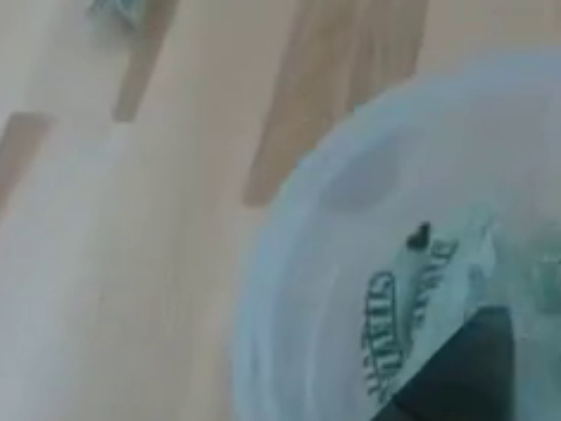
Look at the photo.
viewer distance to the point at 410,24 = 26.2cm.
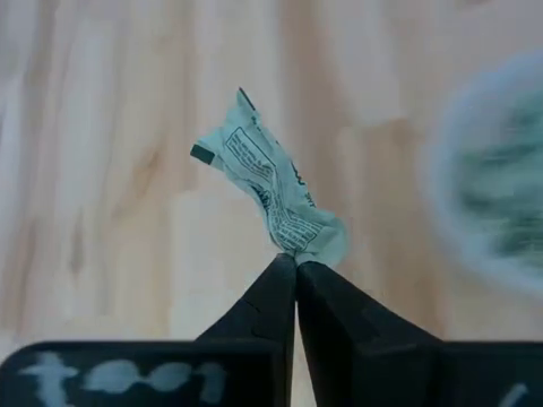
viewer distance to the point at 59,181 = 30.7cm.
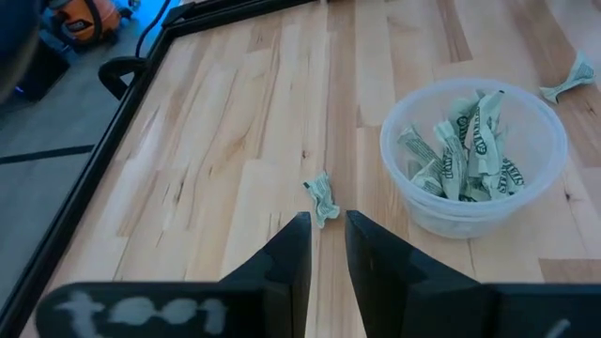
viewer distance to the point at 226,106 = 42.8cm.
